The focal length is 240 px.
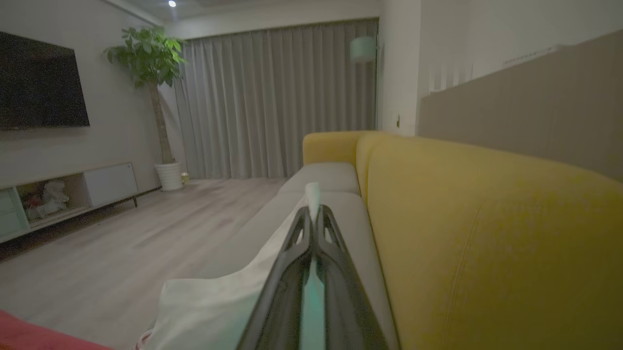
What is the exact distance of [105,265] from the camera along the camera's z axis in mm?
1433

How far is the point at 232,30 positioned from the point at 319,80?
1.416 metres

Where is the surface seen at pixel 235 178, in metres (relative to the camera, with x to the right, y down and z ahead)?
(-1.259, -0.274, 3.947)

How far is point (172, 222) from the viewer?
2097mm

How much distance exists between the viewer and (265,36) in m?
3.360

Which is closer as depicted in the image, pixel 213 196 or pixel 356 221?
pixel 356 221

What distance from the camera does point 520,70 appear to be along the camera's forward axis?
583mm

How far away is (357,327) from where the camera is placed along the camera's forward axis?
56 millimetres

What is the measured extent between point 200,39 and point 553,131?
4.275m

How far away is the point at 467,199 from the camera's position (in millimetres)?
346

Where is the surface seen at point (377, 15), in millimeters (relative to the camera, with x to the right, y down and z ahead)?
(855, -2323, 3032)

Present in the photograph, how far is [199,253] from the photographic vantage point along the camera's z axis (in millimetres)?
1549

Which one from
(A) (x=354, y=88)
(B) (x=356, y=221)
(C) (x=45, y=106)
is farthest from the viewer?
(A) (x=354, y=88)

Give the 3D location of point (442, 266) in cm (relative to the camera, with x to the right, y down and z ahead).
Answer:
(19.6, 10.8, 35.5)

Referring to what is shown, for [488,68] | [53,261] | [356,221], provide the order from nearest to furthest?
[356,221] < [488,68] < [53,261]

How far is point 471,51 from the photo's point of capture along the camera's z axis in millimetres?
1336

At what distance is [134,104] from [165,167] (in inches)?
33.80

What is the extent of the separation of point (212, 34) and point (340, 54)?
1858mm

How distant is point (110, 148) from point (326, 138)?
2.435 meters

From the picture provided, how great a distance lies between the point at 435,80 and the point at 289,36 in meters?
2.676

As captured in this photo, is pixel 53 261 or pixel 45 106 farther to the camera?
pixel 45 106

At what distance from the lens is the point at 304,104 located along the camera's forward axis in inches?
138.75

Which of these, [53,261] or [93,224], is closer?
[53,261]
